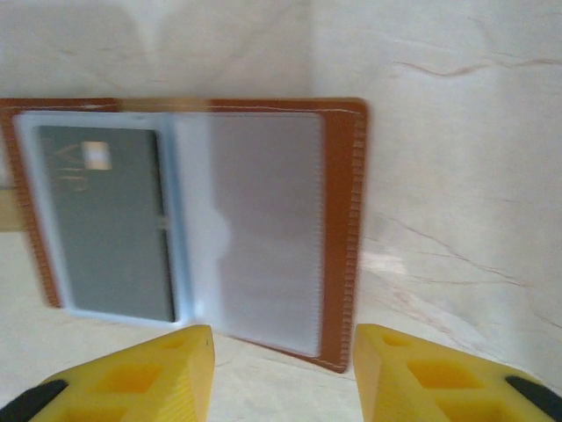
> How far would my fingertips travel in a straight line to get to the card holder seen at (x=234, y=239)?
A. 3.6 cm B. 5.9 cm C. 2.2 cm
B.
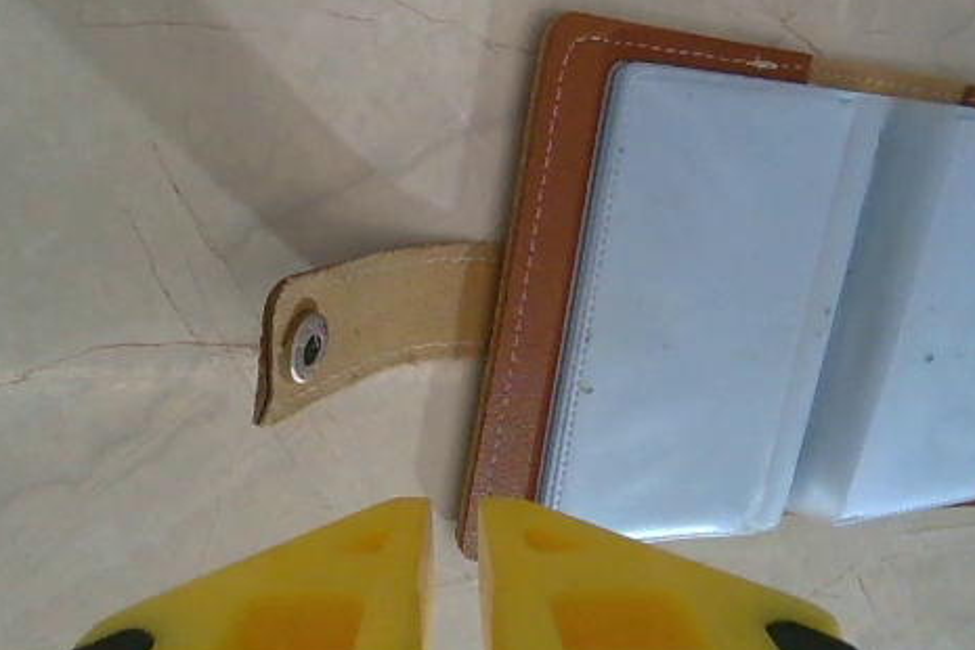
> How far would my fingertips travel in a straight line to get to the smooth brown strap seen at (x=407, y=305)?
A. 8.8 cm B. 5.2 cm
B.
